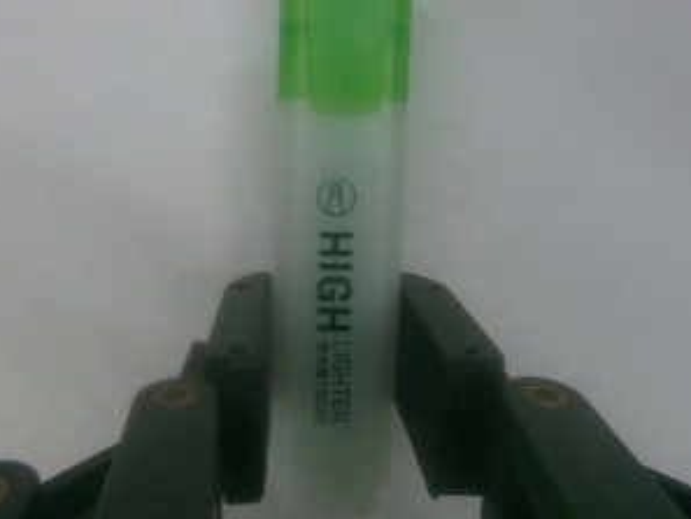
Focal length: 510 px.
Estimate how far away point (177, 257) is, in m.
0.128
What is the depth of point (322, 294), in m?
0.086
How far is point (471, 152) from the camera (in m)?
0.124
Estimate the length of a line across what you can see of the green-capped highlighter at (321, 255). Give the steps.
True span ≈ 2.1 cm
Edge pixels: (275, 254), (396, 257)
Span in pixels = √((396 − 275)² + (257 − 254)²) = 121 px
